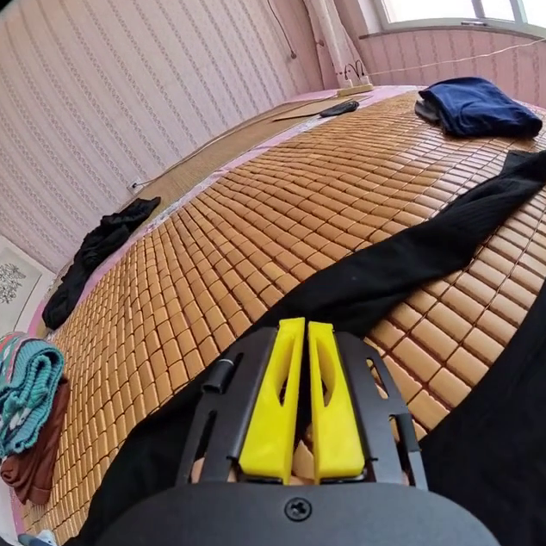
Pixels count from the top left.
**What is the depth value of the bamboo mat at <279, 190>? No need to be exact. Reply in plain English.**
The bamboo mat at <279, 190> sits about 64 centimeters away.

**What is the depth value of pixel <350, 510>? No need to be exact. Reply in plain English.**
Pixel <350, 510> sits about 3 centimeters away.

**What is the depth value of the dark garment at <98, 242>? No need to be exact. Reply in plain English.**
The dark garment at <98, 242> sits about 109 centimeters away.

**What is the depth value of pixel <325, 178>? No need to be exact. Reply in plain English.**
Pixel <325, 178> sits about 59 centimeters away.

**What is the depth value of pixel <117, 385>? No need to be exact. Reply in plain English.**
Pixel <117, 385> sits about 40 centimeters away.

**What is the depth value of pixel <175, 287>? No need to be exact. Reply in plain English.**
Pixel <175, 287> sits about 53 centimeters away.

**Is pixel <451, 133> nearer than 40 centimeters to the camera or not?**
no

